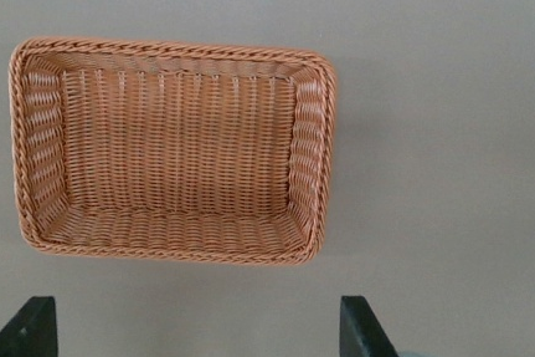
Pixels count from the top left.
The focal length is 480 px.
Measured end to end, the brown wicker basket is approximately 344mm.
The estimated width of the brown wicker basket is 240mm.
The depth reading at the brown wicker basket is 582mm.
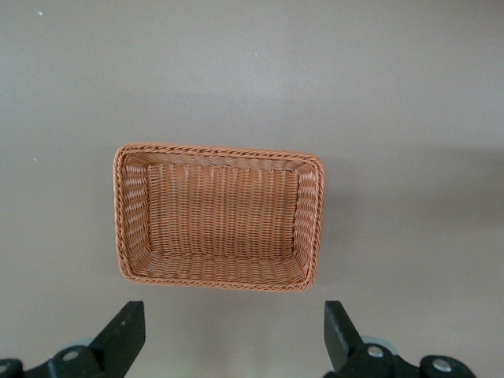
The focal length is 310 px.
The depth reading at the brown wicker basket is 570mm.
